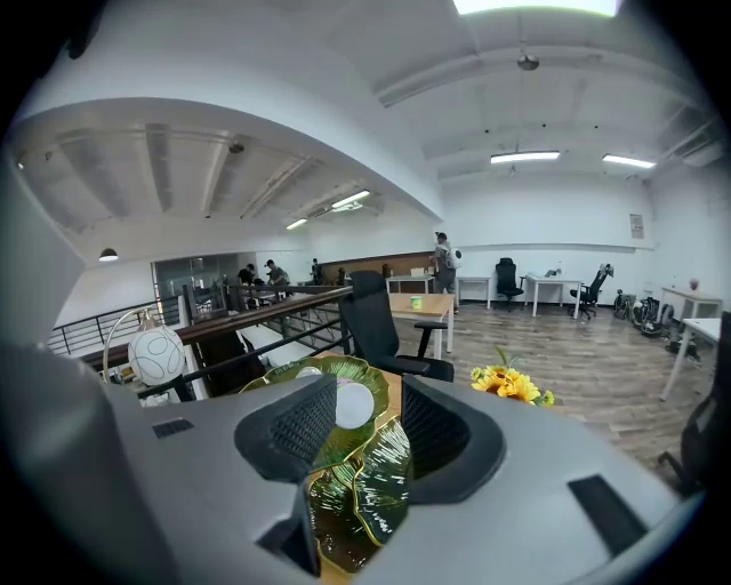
Query: From where this photo was taken, how far away is point (x=265, y=147) in m? Answer in JSON.
Result: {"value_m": 2.22}
Query: Say the depth of the dish seen at (x=342, y=371). [m] Answer in JSON.
Result: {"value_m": 0.21}
Query: Camera distance of point (x=439, y=375) in m? Answer in JSON.
Result: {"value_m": 1.03}
Query: Camera distance of point (x=479, y=317) in m? Answer in JSON.
Result: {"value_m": 3.09}
Query: What distance is point (x=288, y=310) from the camera at in m? Answer in JSON.
Result: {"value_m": 1.01}
Query: What's the as-the-crow-flies distance from point (x=439, y=375) to the dish seen at (x=342, y=371) in m? Answer in JSON.
Result: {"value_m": 1.06}
Query: is point (x=246, y=195) further away than 2.3 m from cam
Answer in JSON.
Result: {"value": true}
Query: What distance separates point (x=503, y=303) from the camera in m? Answer in JSON.
Result: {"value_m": 3.61}
